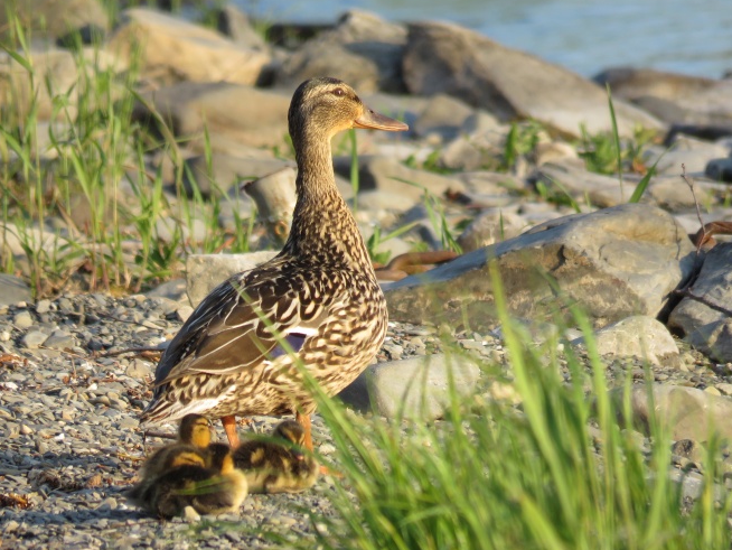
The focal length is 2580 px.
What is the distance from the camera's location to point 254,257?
487 inches

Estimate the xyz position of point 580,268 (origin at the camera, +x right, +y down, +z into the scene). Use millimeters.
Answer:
(1017, -32, 12221)

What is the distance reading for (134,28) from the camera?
22.9m

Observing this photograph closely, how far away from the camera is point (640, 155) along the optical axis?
21250 millimetres

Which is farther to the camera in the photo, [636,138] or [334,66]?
[334,66]

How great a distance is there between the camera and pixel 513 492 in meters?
4.85

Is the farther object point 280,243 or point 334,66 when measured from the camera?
point 334,66

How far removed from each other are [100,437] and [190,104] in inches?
474

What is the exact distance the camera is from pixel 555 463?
4.94 metres

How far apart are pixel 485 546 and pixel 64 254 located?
963cm

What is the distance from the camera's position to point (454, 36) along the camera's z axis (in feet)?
87.7

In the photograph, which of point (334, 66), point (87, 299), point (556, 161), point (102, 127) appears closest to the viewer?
point (87, 299)

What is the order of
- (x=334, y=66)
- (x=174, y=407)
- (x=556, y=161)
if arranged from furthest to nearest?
(x=334, y=66), (x=556, y=161), (x=174, y=407)

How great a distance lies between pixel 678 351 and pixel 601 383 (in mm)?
6580

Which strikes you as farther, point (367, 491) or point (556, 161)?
point (556, 161)

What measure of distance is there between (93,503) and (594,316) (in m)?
4.75

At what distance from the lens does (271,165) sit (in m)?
18.5

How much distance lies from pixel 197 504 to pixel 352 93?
4147mm

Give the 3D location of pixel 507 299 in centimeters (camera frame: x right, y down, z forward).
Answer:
(68, 12, 1231)

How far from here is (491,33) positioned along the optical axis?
133 feet

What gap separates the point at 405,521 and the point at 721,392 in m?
5.66

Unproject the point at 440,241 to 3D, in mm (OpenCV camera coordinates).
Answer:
(442, -199, 15302)

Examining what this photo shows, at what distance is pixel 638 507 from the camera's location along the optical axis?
544 cm
